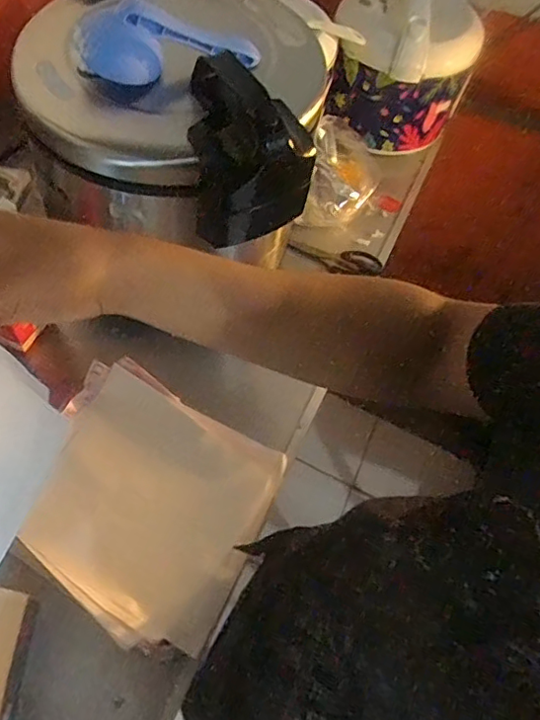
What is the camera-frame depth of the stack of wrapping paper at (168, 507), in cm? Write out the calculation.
Opposite edges: (213, 419), (109, 636)
True span across the view ≈ 29.8 cm
Span in pixels = sqrt((213 - 109)^2 + (636 - 419)^2) = 241 px
Focal length ≈ 570 px
Depth = focal length * true span / span in pixels = 570 * 29.8 / 241 = 70.5 cm
